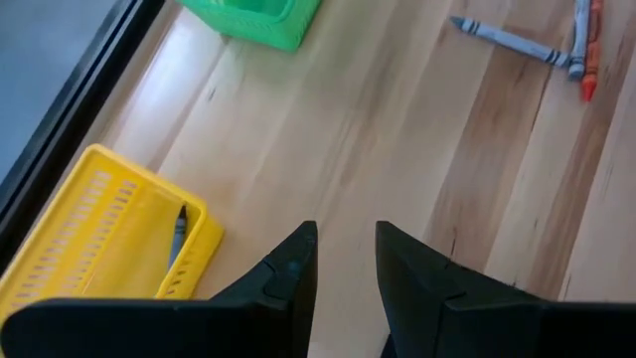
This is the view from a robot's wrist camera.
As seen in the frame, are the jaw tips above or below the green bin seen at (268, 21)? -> The jaw tips appear below the green bin seen at (268, 21) in the frame.
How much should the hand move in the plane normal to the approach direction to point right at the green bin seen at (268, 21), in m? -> The sideways and vertical offset from the gripper's axis to the green bin seen at (268, 21) is 0.048 m to the left and 0.085 m up.
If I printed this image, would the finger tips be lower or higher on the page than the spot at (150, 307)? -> In the image, the finger tips appear higher than the spot at (150, 307).
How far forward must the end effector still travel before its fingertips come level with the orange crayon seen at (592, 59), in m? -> Still 0.146 m.
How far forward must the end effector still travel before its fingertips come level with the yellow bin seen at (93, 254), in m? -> Still 0.126 m.
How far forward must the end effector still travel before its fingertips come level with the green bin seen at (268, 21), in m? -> Still 0.162 m.
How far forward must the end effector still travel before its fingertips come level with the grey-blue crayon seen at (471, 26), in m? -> Still 0.184 m.
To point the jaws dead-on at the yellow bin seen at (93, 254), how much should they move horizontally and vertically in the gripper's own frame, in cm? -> The in-plane displacement from the gripper axis to the yellow bin seen at (93, 254) amounts to 19.4 cm to the left and 8.8 cm down.
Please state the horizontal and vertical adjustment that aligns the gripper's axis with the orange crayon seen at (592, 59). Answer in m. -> Move 0.182 m to the right and 0.060 m up.
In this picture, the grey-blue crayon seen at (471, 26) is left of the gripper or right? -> I'd say right.
